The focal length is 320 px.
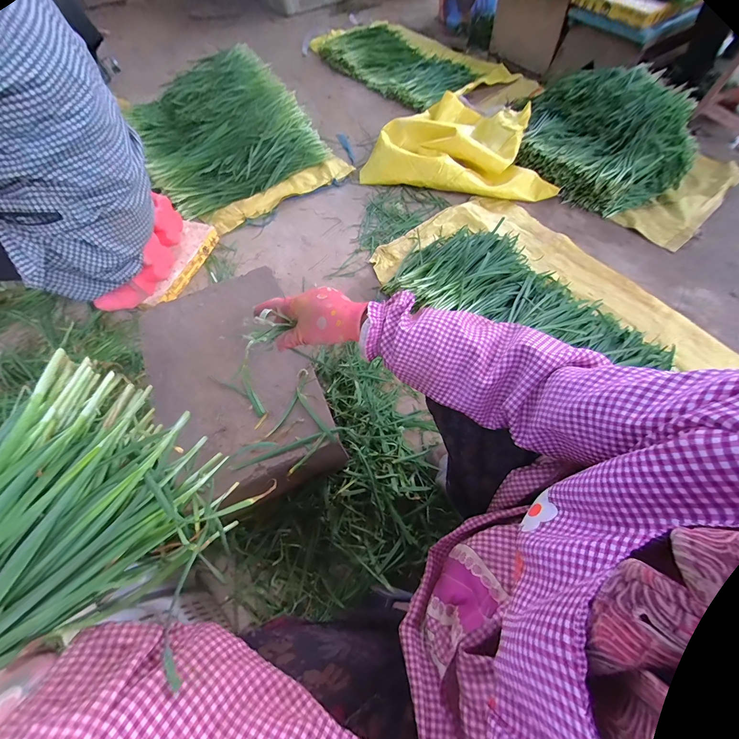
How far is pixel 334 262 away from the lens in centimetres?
100.3

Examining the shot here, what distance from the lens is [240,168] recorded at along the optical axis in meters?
1.090

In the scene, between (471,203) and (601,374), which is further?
(471,203)

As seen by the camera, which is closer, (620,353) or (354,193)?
(620,353)

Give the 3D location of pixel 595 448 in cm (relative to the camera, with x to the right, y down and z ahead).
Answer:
(19.3, 6.7, 27.5)

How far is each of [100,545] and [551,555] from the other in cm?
35.2

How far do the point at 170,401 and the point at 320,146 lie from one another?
43.72 inches

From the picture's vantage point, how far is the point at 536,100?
4.048ft

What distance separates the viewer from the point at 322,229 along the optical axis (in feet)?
3.482

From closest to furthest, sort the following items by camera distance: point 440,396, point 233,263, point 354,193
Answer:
point 440,396 < point 233,263 < point 354,193

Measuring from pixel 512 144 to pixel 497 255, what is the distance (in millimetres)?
527

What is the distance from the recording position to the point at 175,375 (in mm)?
602

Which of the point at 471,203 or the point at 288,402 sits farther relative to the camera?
the point at 471,203

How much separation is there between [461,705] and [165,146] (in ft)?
5.313

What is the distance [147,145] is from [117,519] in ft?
4.618

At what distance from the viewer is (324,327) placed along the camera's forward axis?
0.399 meters

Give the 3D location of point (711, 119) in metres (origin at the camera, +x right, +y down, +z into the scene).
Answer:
(1.553, -1.133, 1.465)

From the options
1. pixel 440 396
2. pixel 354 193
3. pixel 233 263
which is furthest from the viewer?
pixel 354 193

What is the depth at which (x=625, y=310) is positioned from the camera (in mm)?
908

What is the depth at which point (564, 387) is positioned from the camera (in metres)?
0.302

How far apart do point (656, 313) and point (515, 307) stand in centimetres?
44.7

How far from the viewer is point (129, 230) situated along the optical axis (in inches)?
29.04

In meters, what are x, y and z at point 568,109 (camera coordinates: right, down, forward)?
(0.695, -0.909, 1.130)
